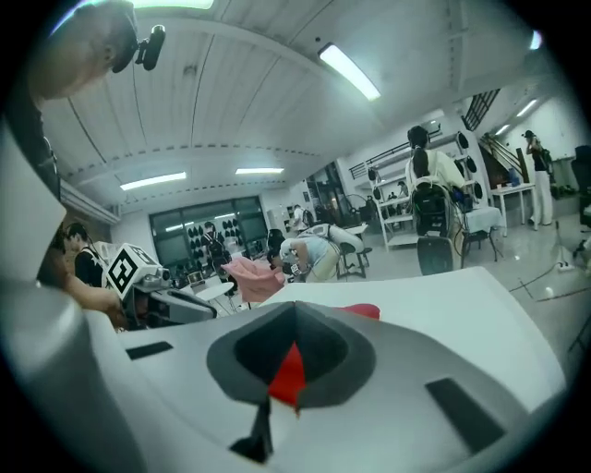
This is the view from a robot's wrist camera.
[request] For pixel (x=191, y=271) and pixel (x=301, y=106), how much farther from the camera is the first? [feet] Round it.
[reply] 5 ft
[request] For pixel (x=231, y=165) and pixel (x=223, y=114), how much farther from the camera is the first? [feet] Round it.
[reply] 5 ft
[request] For pixel (x=362, y=126) and pixel (x=412, y=315), how much farther from the camera is the first? [feet] Round it.
[reply] 7 ft
[request] How far is pixel (x=302, y=157) from me, looking through this camera? [feet] Round it.
[reply] 11 ft
